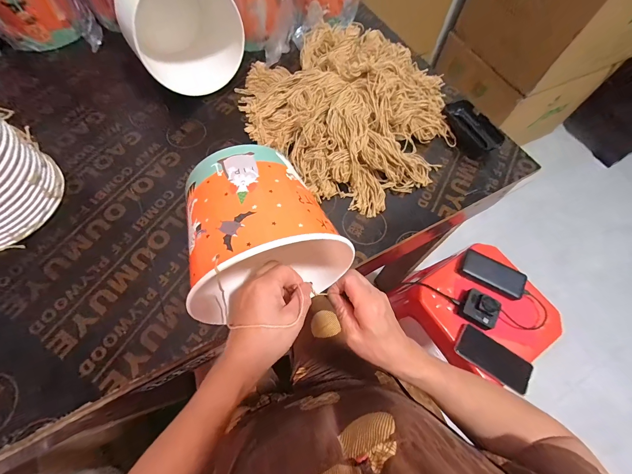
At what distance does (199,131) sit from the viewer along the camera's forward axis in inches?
18.39

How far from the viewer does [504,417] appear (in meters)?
0.32

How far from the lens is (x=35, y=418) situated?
0.943 feet

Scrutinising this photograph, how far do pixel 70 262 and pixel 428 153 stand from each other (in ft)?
1.78

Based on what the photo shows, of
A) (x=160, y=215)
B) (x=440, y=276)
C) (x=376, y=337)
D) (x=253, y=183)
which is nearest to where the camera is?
(x=253, y=183)

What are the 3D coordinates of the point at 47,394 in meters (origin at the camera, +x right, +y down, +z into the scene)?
(-0.287, 0.169, 0.296)

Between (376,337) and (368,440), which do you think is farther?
(376,337)

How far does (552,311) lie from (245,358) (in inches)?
30.74

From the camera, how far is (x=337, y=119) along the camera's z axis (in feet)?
1.35

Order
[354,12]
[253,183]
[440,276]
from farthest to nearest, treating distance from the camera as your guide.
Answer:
1. [440,276]
2. [354,12]
3. [253,183]

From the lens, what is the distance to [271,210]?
0.23 metres

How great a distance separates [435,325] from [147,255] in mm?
642

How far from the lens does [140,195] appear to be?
15.98 inches

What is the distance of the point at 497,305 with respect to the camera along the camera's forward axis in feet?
2.17

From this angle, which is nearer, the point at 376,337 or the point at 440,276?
the point at 376,337

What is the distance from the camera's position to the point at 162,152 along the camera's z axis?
17.42 inches

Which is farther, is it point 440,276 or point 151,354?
point 440,276

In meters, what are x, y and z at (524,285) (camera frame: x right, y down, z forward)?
(0.531, 0.123, 0.706)

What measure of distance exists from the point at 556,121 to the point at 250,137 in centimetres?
136.6

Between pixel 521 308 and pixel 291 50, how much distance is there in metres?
0.80

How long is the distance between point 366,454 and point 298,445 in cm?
6.3

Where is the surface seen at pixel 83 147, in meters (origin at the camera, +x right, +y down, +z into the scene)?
(-0.367, -0.142, 0.438)

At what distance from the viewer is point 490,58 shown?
3.395 feet
